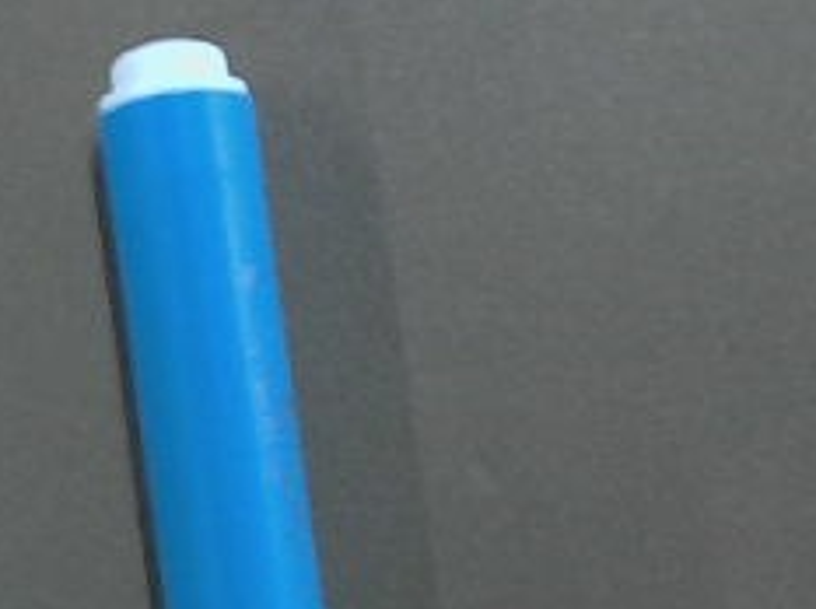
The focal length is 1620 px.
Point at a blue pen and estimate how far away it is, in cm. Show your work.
Pixel: (180, 145)
Edges: (160, 579), (313, 558)
Size in the image = √((313 − 160)² + (579 − 558)²) = 154 px
Actual size ≈ 1.5 cm
Distance = focal length × actual size ÷ size in the image = 1620 × 1.5 ÷ 154 = 15.8 cm
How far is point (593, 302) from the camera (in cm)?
16.9
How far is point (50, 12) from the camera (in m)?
0.174
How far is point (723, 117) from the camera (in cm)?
17.1
